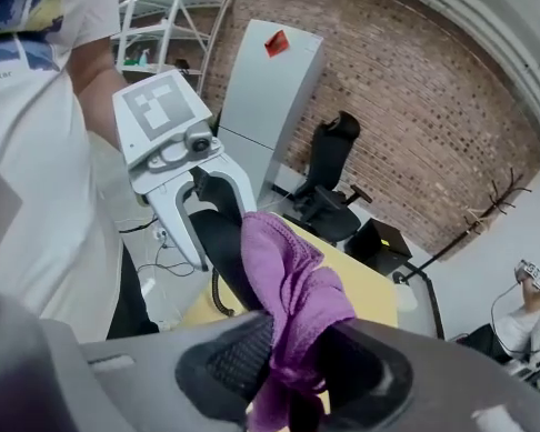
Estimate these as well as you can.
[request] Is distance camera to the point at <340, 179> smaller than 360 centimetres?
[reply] yes
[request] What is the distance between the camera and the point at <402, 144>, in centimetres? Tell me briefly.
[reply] The range from the camera to the point at <402, 144> is 129 centimetres.
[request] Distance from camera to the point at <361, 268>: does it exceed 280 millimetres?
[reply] yes
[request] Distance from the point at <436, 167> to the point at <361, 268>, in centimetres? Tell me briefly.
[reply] Straight-line distance, the point at <361, 268> to the point at <436, 167>: 163 centimetres.
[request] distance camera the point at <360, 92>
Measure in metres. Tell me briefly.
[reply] Looking through the camera, the point at <360, 92> is about 1.25 metres away.
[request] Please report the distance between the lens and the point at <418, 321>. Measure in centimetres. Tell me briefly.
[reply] The estimated depth of the point at <418, 321> from the camera is 123 centimetres.
